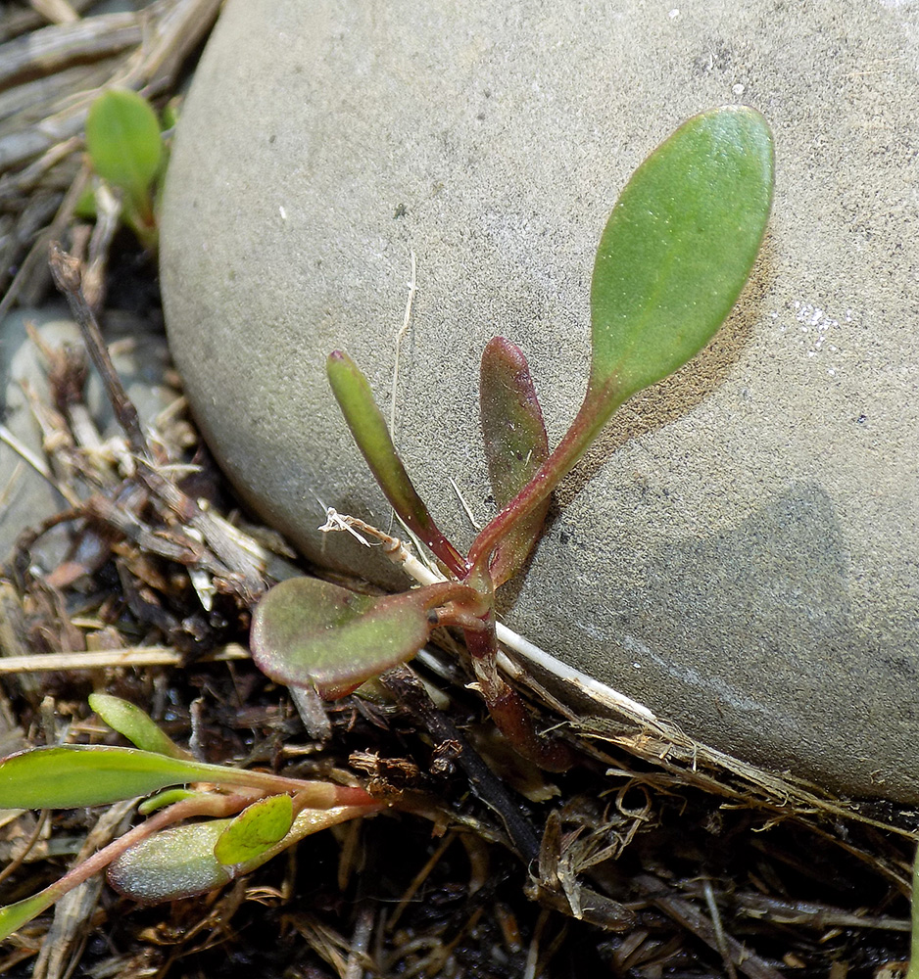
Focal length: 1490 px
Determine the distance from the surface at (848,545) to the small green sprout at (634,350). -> 1.5 centimeters
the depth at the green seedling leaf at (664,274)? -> 7.3 centimeters
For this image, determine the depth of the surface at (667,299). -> 7.3 centimeters
